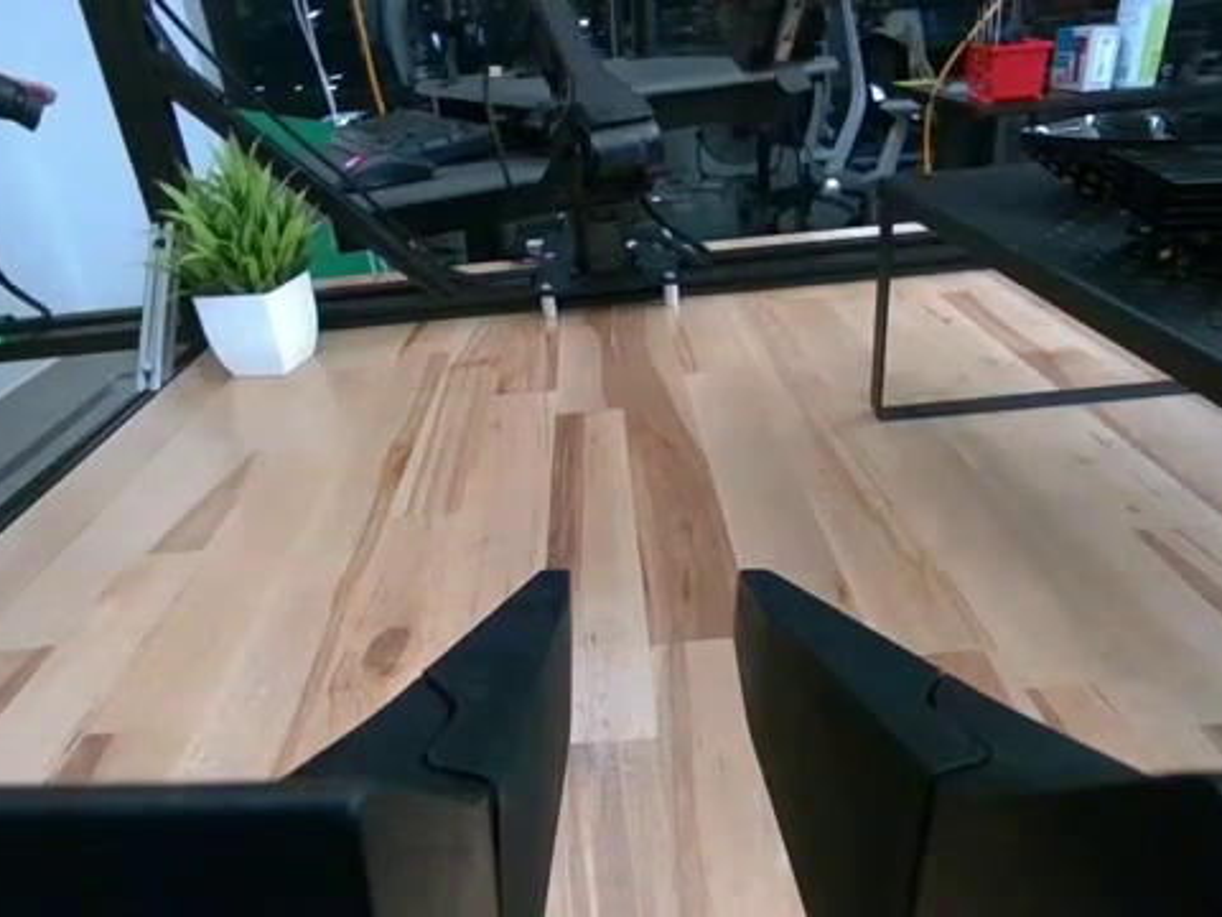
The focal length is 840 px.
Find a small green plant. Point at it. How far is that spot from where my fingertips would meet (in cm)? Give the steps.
Where the fingertips would meet: at (675, 612), depth: about 10.9 cm
Small green plant: at (245, 220), depth: about 58.2 cm
Forward = object depth - fingertip depth = 58.2 - 10.9 = 47.3 cm
Right of the fingertips: about -25.5 cm
Down from the fingertips: about -19.3 cm
Straight-line distance = sqrt(forward^2 + right^2 + down^2) = sqrt(47.3^2 + (-25.5)^2 + (-19.3)^2) = 57.1 cm
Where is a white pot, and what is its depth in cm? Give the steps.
Location: (260, 322)
Edges: (209, 342), (316, 319)
Apparent size = sqrt((316 - 209)^2 + (342 - 319)^2) = 109 px
Actual size: about 8.0 cm
Distance from the camera = focal length * actual size / apparent size = 840 * 8.0 / 109 = 61.7 cm
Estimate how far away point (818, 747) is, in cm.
7.9
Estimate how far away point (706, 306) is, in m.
0.699
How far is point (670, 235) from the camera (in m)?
0.747
